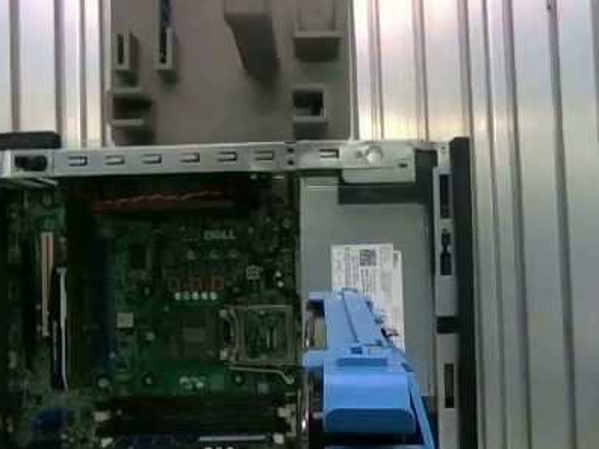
How far away from the viewer does point <419, 383> sit?
=> Approximately 35.7 cm.
How far does the camera sit from point <335, 77>?
=> Approximately 52.8 cm.
What's the depth of point <377, 86> in this frame?
=> Approximately 53.3 cm.
